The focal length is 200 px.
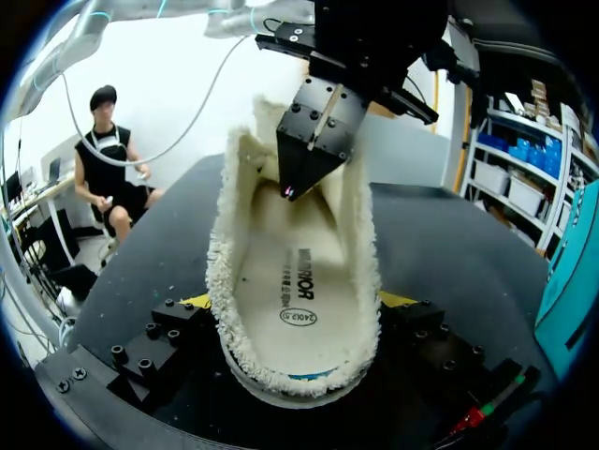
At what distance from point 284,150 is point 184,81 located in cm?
166.4

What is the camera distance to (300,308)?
0.295 ft

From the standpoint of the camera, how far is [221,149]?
1.416 m

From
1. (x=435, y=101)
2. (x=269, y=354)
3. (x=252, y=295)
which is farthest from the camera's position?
(x=435, y=101)

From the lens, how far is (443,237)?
208 millimetres

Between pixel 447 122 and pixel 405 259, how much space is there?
2.214 m

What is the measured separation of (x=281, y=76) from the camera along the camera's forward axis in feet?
3.974

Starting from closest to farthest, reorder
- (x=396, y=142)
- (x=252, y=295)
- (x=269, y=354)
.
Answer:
(x=269, y=354), (x=252, y=295), (x=396, y=142)

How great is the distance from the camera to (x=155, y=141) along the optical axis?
48.79 inches

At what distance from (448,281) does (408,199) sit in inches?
8.61

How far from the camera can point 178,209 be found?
0.240 m

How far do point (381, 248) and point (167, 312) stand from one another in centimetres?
18.4

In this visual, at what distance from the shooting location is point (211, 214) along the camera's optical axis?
232mm

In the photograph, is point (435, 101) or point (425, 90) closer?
point (435, 101)

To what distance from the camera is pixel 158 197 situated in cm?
104.6

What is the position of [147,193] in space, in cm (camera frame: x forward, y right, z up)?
(102.0, -101.1, 19.2)

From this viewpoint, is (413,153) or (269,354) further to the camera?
(413,153)

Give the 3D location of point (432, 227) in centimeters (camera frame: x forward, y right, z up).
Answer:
(23.3, 18.6, -0.7)

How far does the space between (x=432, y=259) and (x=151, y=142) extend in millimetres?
1900

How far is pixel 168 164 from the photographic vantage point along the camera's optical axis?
1.368 m

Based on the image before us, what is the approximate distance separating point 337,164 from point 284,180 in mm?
34

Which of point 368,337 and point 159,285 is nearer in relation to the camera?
point 368,337

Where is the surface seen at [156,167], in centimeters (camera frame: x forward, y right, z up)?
(135.0, -124.7, 48.0)
